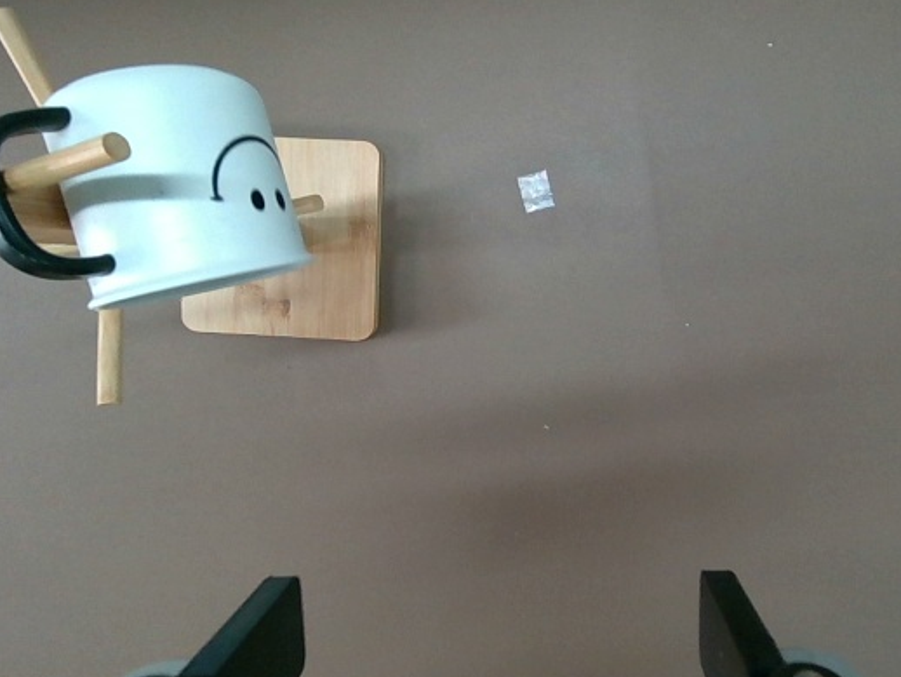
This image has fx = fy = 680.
Up or down, going by the wrist camera, to point the end effector at the black loop handle?

up

Is the cup left or right of the gripper, and by how much (centimeters)? No need to be exact.

left 13

By how much, and which way, is the black loop handle off to the side of the gripper (centimeters)? No need to be exact.

left 17

